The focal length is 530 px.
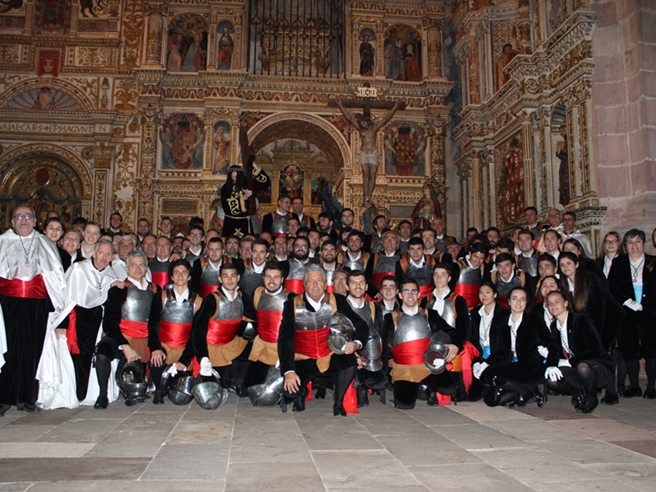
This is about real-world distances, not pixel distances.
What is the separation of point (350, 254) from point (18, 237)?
406 cm

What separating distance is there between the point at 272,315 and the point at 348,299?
0.85 meters

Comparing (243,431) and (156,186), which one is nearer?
(243,431)

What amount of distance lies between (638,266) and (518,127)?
812 cm

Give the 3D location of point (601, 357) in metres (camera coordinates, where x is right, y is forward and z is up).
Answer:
(2.58, 5.12, -1.05)

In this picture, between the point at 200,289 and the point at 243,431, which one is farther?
the point at 200,289

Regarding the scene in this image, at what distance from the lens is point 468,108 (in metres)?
16.1

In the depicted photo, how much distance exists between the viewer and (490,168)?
1538 centimetres

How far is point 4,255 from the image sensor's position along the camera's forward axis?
486 cm

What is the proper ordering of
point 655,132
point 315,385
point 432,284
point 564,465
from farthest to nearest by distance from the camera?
point 655,132, point 432,284, point 315,385, point 564,465

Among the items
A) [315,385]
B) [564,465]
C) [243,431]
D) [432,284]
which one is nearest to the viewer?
[564,465]

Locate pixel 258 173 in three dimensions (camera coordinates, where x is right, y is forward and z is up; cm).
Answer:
(-140, 1067, 146)

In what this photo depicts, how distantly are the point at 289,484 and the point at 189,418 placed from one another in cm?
193

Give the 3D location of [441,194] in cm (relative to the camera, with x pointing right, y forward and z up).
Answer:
(360, 1709, 163)

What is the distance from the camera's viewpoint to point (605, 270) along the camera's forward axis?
6571 millimetres

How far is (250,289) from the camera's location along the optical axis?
6431 millimetres

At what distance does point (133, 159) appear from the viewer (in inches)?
645

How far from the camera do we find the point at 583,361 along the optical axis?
16.5 feet

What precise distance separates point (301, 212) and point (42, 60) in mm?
11722

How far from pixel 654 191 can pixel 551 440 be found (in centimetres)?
734

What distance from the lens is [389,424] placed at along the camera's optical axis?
14.0ft

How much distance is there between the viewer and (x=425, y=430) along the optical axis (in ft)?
13.2
